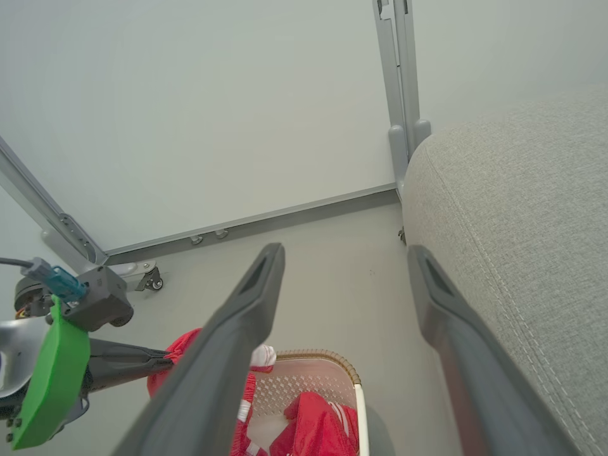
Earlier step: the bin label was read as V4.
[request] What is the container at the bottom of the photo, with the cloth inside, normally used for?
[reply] Holding laundry or other items
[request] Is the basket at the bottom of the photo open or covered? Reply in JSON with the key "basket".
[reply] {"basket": "open"}
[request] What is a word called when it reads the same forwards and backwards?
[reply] A word that reads the same in both directions is called a palindrome.
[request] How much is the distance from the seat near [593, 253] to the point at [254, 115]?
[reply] The actual distance between the seat near [593, 253] and the point at [254, 115] is close to 71.6 centimeters.
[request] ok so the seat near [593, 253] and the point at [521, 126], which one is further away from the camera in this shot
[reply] Depth comparison of the seat near [593, 253] and the point at [521, 126]: the farther is the point at [521, 126].
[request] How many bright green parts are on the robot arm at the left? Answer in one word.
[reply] One
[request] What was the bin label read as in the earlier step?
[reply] V4
